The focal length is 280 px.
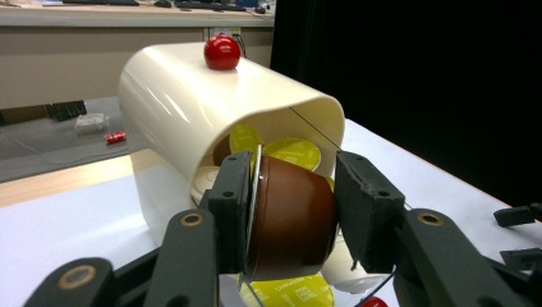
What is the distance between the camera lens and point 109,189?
1.269ft

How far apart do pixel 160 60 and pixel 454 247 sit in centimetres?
21.7

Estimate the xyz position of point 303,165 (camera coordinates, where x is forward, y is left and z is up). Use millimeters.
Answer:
(215, -25, -9)

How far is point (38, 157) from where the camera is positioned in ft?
4.791

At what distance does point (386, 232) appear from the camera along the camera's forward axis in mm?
74

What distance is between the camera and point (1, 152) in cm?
146.0

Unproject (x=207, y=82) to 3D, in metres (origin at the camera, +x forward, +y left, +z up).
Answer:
(0.174, 0.040, 0.045)

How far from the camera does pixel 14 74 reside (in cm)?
119.5

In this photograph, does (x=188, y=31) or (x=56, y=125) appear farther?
(x=56, y=125)

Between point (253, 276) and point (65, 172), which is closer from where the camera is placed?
point (253, 276)

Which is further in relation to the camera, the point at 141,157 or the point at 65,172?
the point at 65,172

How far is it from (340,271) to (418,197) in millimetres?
328

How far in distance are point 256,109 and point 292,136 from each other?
10.7 centimetres

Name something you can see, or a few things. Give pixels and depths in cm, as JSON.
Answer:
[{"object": "canister", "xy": [192, 96], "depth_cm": 16.5}, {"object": "brown capsule", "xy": [290, 216], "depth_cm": 8.9}]

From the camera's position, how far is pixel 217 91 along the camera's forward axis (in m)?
0.164

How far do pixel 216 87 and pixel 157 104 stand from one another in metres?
0.044

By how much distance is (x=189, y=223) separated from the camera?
0.069 meters

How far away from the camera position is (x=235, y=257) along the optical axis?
3.08 inches
